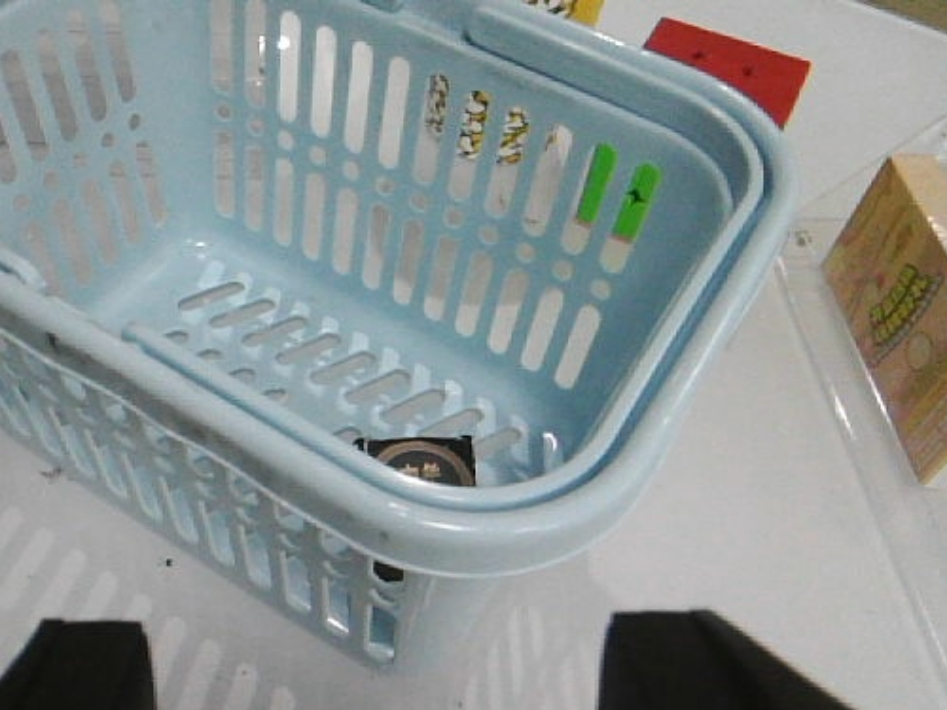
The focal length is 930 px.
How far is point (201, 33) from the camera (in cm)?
43.7
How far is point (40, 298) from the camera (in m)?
0.264
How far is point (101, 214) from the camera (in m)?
0.482
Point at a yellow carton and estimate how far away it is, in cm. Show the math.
Pixel: (896, 264)
Edge pixels: (896, 156), (896, 430)
Apparent size = 430 - 156 = 274 px
Physical size: about 14.2 cm
Distance from the camera = focal length * physical size / apparent size = 930 * 14.2 / 274 = 48.2 cm
